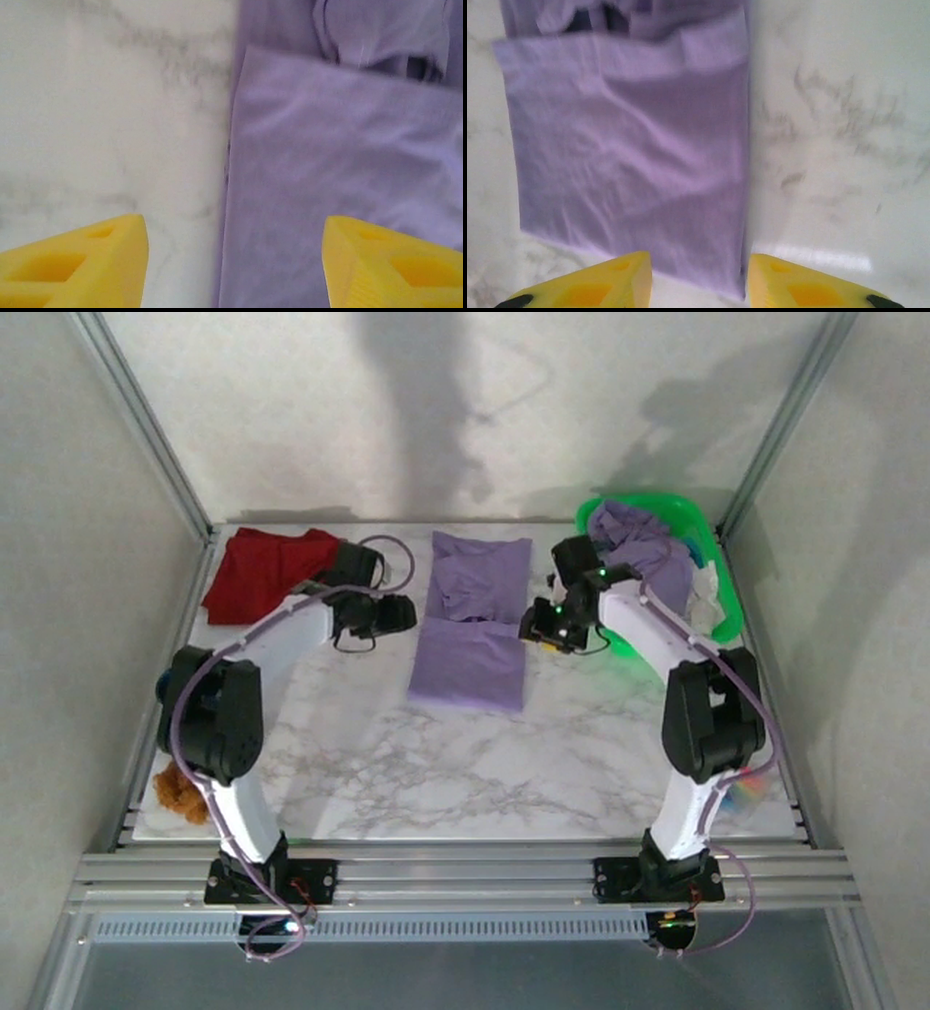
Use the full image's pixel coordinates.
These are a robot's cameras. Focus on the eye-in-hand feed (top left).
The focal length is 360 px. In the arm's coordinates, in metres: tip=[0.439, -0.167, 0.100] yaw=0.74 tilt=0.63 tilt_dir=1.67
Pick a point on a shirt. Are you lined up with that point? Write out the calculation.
Shirt: at (369, 151)
Spot straight below the gripper: (165, 179)
Error right in the picture ≈ 0.120 m
Error up in the picture ≈ 0.011 m
Picture right, in the arm's axes = (cos(yaw), sin(yaw)) = (cos(0.74), sin(0.74)) = (0.738, 0.674)
Picture up, in the arm's axes = (-sin(yaw), cos(yaw)) = (-0.674, 0.738)
Move = error right × picture right + error up × picture up = 0.120 × (0.738, 0.674) + 0.011 × (-0.674, 0.738) = (0.081, 0.089) m
Goal = tip + move = (0.439, -0.167) + (0.081, 0.089) = (0.520, -0.078) m
Distance to move = √(0.081² + 0.089²) = 0.120 m
Lined up (within 0.02 m)? 0.120 ≥ 0.02, so no
